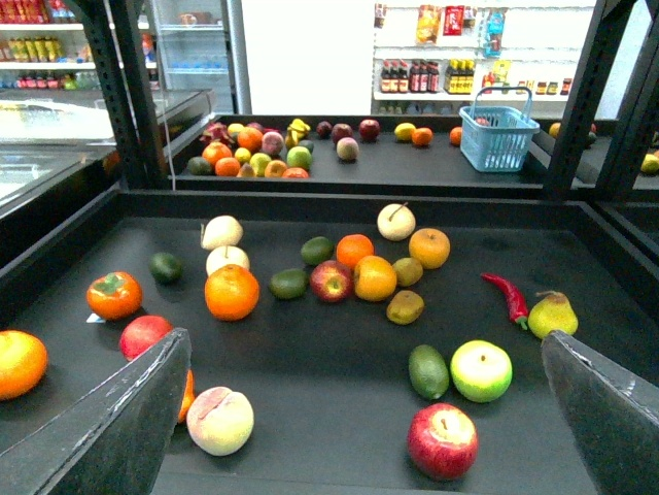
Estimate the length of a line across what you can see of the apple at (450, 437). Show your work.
Actual size ≈ 8.3 cm
Edge pixels: (411, 458), (473, 426)
Size in pixels = √((473 − 411)² + (458 − 426)²) = 70 px
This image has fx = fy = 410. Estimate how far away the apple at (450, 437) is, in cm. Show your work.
Distance = focal length × actual size / size in pixels = 410 × 8.3 / 70 = 48.6 cm
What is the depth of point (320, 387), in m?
0.61
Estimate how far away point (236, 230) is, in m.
0.92
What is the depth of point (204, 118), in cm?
181.1
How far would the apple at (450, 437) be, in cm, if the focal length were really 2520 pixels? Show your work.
Distance = focal length × actual size / size in pixels = 2520 × 8.3 / 70 = 298.8 cm
